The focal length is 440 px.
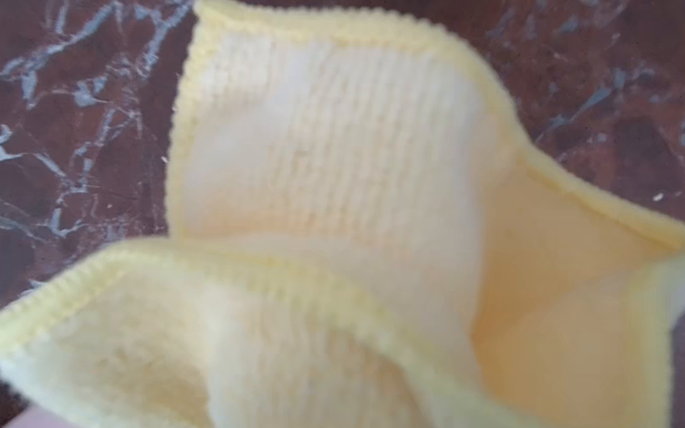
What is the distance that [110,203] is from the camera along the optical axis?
16.8cm

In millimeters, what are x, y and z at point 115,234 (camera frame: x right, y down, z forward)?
(-92, 7, 172)

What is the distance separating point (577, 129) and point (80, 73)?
0.174m

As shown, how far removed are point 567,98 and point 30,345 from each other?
0.150m

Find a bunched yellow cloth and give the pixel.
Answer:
(380, 265)

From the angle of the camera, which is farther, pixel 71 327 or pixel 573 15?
pixel 573 15

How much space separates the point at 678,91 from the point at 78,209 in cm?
21.4

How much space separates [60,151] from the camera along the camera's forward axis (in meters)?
0.164

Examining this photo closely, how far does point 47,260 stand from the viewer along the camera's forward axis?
0.179 meters

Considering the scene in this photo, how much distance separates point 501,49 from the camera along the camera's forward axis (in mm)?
138

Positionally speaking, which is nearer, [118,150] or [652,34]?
[652,34]

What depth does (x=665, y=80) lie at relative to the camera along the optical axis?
13.7 centimetres

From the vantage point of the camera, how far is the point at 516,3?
13.4cm

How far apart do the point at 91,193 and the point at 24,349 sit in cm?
11.9

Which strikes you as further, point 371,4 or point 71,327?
point 371,4

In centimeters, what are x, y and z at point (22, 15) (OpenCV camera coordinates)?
(-11.9, -6.9, 15.0)

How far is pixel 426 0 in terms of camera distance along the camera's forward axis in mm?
136

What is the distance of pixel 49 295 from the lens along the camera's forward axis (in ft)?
0.209
